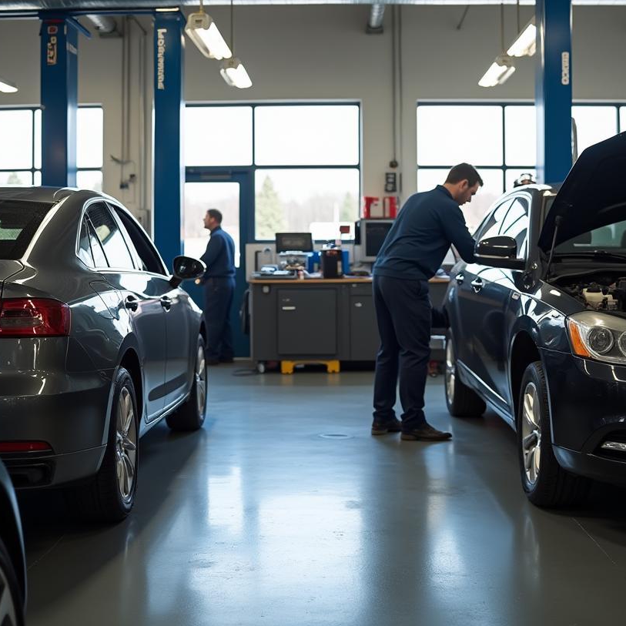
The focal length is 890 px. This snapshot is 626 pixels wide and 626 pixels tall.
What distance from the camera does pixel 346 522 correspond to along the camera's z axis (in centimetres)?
382

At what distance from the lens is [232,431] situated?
6037mm

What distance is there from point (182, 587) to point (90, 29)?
13.0 metres

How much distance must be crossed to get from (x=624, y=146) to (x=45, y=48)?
27.4 feet

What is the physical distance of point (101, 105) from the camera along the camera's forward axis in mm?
13840

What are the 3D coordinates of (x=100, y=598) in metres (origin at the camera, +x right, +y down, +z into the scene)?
(-0.69, 0.92, 2.91)

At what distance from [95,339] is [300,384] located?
5.54 metres

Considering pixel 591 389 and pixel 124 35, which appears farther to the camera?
pixel 124 35

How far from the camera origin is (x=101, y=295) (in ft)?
11.5

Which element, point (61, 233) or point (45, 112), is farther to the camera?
point (45, 112)

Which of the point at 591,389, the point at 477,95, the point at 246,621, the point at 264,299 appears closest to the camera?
the point at 246,621

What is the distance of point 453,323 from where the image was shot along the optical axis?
20.0 feet

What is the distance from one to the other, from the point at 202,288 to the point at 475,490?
7913 mm

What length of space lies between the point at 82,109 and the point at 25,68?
1082mm

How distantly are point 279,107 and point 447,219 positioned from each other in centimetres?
868

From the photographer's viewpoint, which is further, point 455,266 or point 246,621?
point 455,266

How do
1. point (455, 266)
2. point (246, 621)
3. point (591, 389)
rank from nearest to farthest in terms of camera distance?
1. point (246, 621)
2. point (591, 389)
3. point (455, 266)

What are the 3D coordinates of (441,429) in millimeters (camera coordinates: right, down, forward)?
(867, 782, 5998)

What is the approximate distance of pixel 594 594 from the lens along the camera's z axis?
2922 millimetres

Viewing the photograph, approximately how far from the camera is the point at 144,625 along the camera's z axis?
2.68m

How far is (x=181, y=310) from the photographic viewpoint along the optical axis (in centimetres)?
516

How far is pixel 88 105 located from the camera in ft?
45.5

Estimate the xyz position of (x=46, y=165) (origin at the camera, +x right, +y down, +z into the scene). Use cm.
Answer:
(-310, -171, 1032)
